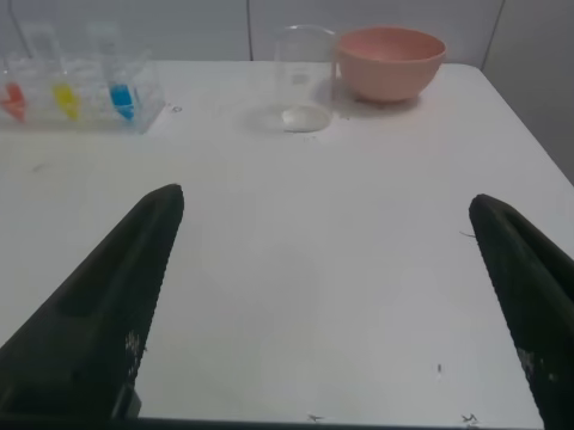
The distance from the camera to the spot at pixel (60, 399) comes out to 6.4 cm.
When the spot at pixel (244, 75) and the spot at pixel (352, 392) are compared by camera distance, the farther is the spot at pixel (244, 75).
Ranking the spot at pixel (26, 277) and the spot at pixel (360, 370) by depth, the farther comes out as the spot at pixel (26, 277).
The estimated depth of the spot at pixel (5, 88) from the camera is 49.2 cm.
The depth of the spot at pixel (383, 313) is 28.6 cm.
